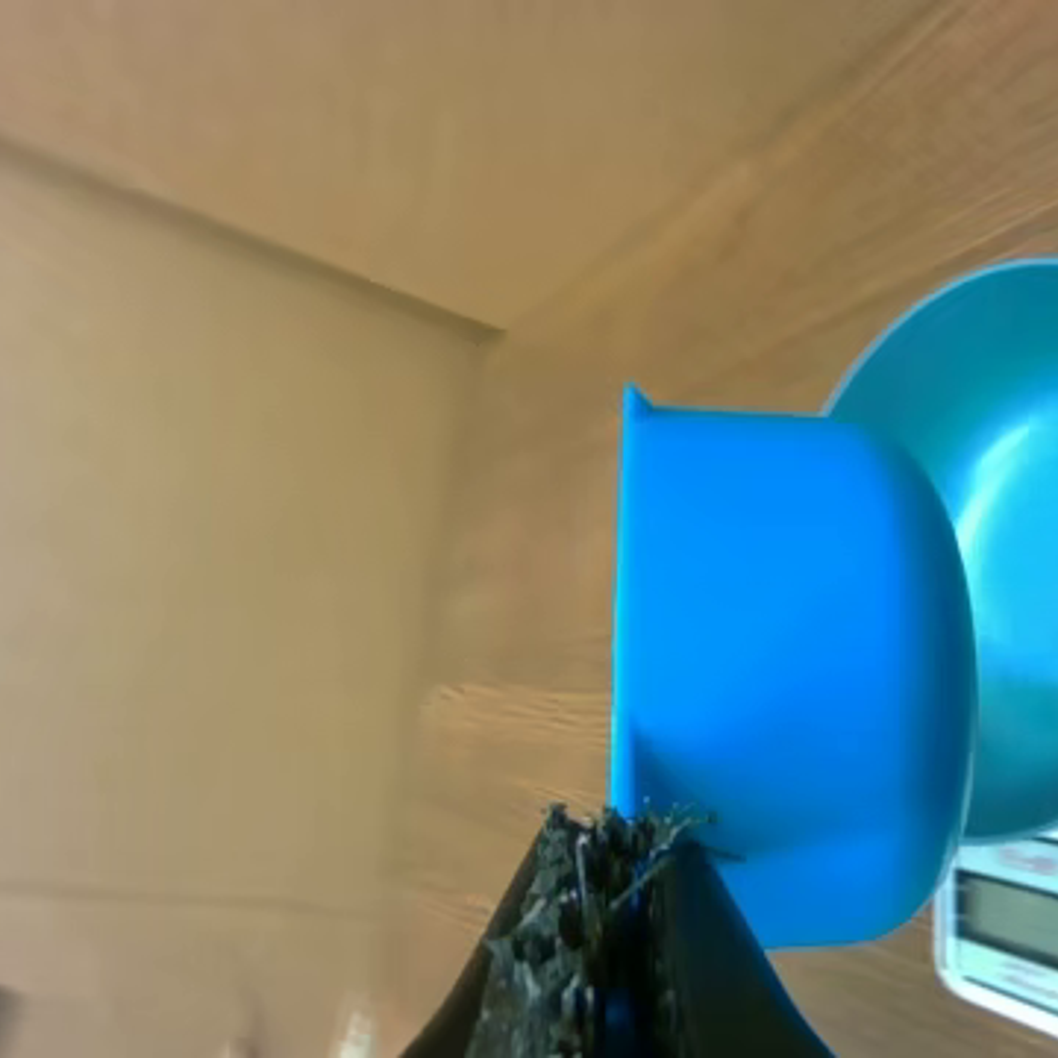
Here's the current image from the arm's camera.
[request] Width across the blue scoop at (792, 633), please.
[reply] about 0.041 meters
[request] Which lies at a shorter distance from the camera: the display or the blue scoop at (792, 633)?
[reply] the blue scoop
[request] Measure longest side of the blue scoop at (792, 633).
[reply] about 0.065 meters
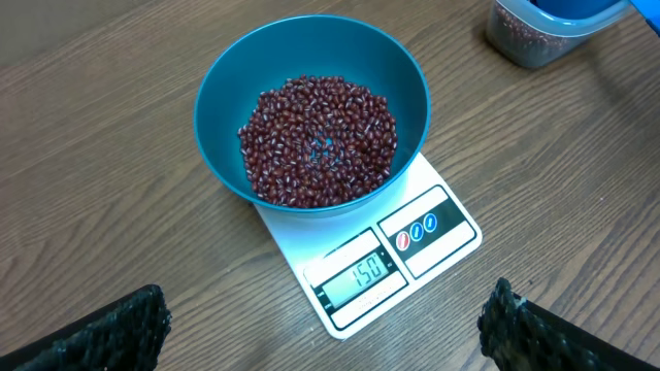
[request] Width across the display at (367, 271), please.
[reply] about 0.020 meters
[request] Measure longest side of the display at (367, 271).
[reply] about 0.052 meters
